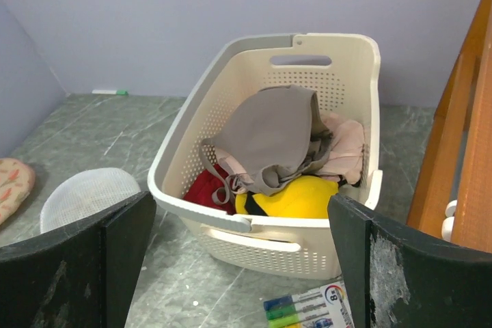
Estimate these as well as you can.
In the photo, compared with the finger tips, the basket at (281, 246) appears lower.
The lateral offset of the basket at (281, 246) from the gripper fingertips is 39 mm to the right.
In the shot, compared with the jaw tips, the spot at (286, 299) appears lower.
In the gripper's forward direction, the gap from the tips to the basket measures 63 mm.
